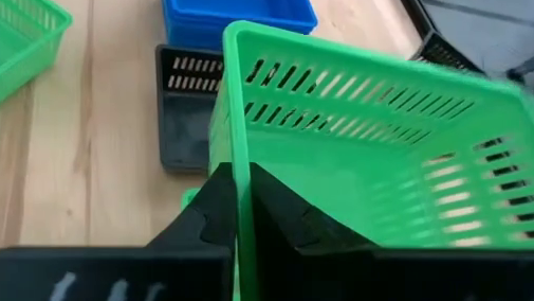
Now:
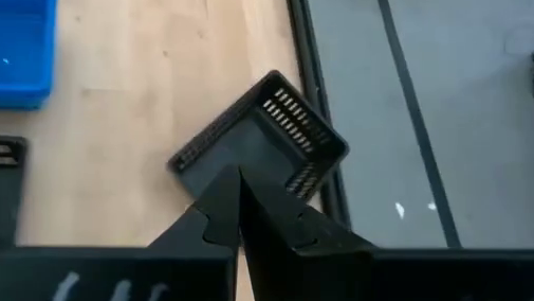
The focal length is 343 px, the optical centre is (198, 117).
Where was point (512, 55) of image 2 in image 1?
[490, 73]
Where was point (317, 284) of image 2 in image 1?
on the gripper
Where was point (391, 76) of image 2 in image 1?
hidden
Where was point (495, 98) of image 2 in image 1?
hidden
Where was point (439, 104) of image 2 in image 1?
hidden
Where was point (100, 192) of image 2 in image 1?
hidden
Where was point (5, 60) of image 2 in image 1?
hidden
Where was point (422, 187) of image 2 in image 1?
hidden
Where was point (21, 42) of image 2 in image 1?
[241, 9]
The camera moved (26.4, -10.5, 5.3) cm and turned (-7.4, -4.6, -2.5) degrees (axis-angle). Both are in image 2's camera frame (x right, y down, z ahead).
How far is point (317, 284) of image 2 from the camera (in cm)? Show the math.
In image 1: it moves with the camera, so can't triangulate
Estimated depth ~ 4.9 cm
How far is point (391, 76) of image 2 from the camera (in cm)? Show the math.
In image 1: hidden, so can't triangulate
Estimated depth ~ 149.4 cm
